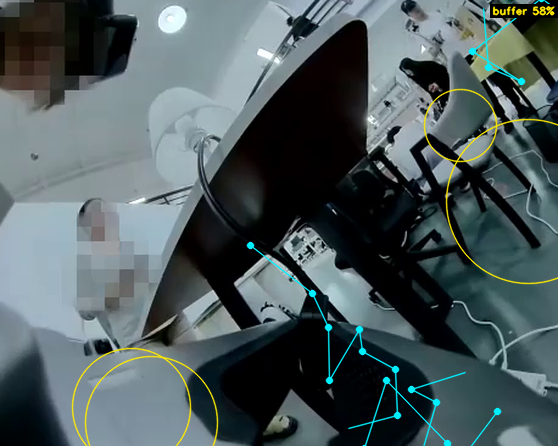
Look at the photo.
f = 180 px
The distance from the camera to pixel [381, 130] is two hundred forty-nine centimetres.
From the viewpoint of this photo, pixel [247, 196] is twenty-five centimetres away.
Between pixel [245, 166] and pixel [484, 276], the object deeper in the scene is pixel [484, 276].
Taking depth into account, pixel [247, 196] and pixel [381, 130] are three hundred fourteen centimetres apart.
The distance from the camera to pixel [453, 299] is fifty-two centimetres.
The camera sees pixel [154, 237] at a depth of one hundred ninety-six centimetres.
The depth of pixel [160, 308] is thirty-four centimetres.
